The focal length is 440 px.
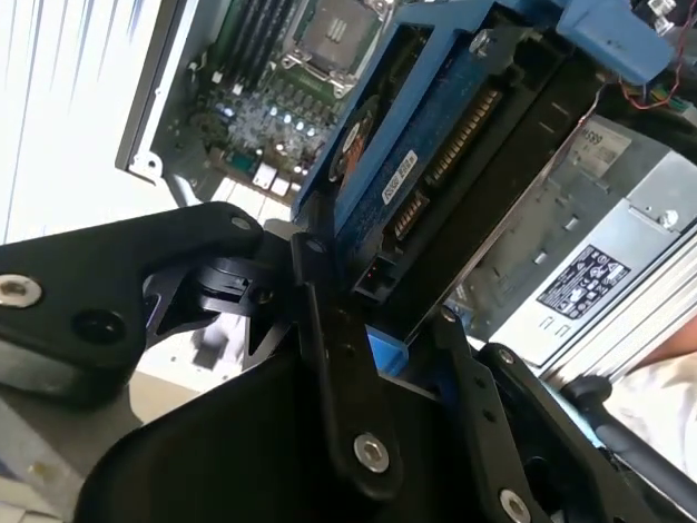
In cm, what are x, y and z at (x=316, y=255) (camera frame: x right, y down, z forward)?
(-0.8, -0.2, 11.1)

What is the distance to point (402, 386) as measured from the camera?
3.56 inches

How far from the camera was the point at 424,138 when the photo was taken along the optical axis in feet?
0.35

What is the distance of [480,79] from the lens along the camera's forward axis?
0.09m

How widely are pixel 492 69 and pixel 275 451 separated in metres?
0.08

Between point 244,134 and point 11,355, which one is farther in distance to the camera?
point 244,134

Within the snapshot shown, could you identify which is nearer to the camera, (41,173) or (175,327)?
(175,327)

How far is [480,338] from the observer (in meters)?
0.41

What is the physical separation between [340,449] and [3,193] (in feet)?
1.97

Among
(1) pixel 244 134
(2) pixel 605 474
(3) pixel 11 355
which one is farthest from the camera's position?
(1) pixel 244 134

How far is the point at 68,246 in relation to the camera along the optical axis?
0.07 meters

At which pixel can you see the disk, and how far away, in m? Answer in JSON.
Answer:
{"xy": [434, 139], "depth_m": 0.101}

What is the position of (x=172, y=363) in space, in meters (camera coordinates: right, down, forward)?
(-0.260, 0.150, 0.642)

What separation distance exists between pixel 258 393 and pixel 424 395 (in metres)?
0.04

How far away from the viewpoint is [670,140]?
1.248 feet

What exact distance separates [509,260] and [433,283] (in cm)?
34.7

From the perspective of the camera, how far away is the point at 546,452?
93 mm

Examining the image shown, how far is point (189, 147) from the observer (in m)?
0.38
